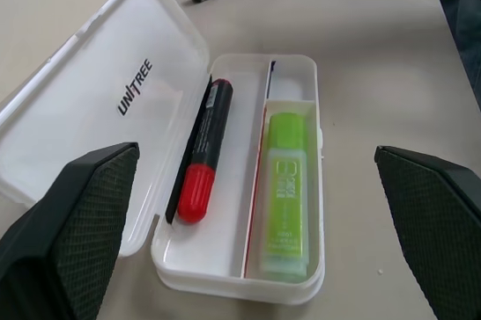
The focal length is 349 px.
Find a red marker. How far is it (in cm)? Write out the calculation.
Location: (205, 150)
Opposite edges: (193, 148), (219, 154)
Size in the image = √((219 − 193)² + (154 − 148)²) = 27 px
True size ≈ 1.7 cm
Depth = focal length × true size / size in the image = 349 × 1.7 / 27 = 22.0 cm
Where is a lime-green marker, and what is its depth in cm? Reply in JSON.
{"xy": [287, 186], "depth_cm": 19.9}
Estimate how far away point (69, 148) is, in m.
0.16
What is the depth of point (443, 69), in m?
0.29
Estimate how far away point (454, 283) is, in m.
0.07
